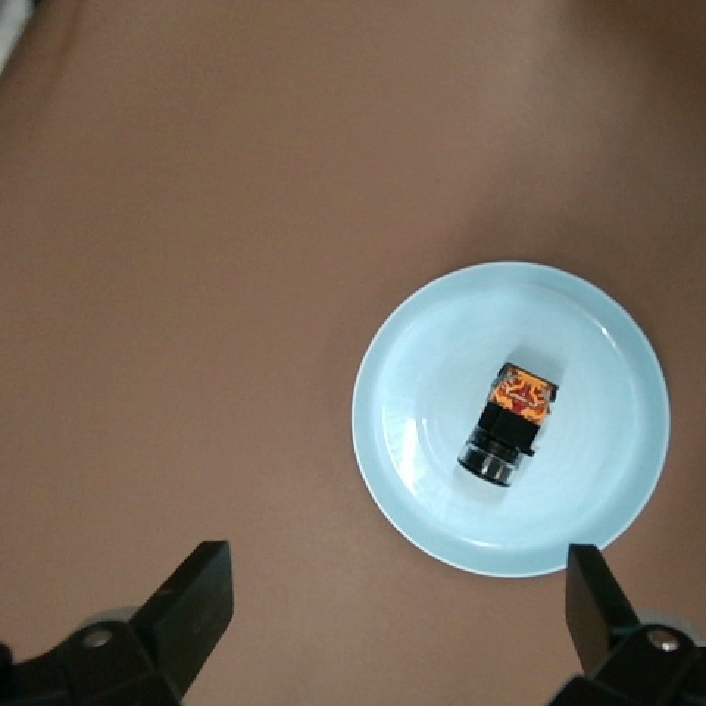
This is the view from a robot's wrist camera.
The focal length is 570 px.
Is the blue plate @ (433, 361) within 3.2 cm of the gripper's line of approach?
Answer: No.
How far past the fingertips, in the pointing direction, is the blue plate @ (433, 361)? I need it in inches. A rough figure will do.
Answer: The blue plate @ (433, 361): 8 in.
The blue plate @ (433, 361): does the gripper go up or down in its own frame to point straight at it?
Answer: Go up.
